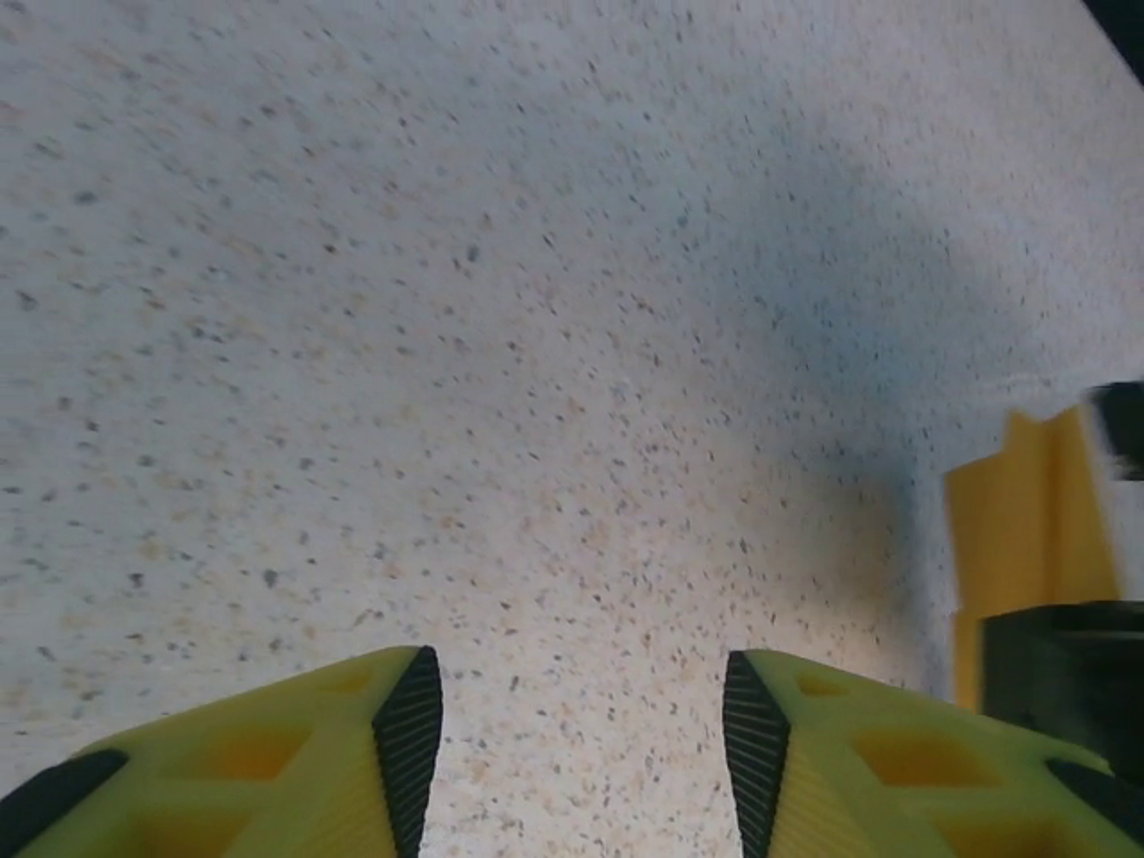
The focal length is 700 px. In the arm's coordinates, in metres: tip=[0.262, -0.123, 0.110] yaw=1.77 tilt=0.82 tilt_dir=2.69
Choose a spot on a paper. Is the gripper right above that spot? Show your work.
Paper: at (1019, 537)
Where the gripper would land: (366, 611)
Gap right in the image ≈ 0.206 m
Gap up in the image ≈ 0.021 m
Image right, in the arm's axes = (cos(yaw), sin(yaw)) = (cos(1.77), sin(1.77)) = (-0.198, 0.980)
Image up, in the arm's axes = (-sin(yaw), cos(yaw)) = (-0.980, -0.198)
Move = gap right × image right + gap up × image up = 0.206 × (-0.198, 0.980) + 0.021 × (-0.980, -0.198) = (-0.061, 0.198) m
Goal = tip + move = (0.262, -0.123) + (-0.061, 0.198) = (0.201, 0.075) m
Distance to move = √((-0.061)² + 0.198²) = 0.207 m
Lined up (within 0.02 m)? 0.207 ≥ 0.02, so no
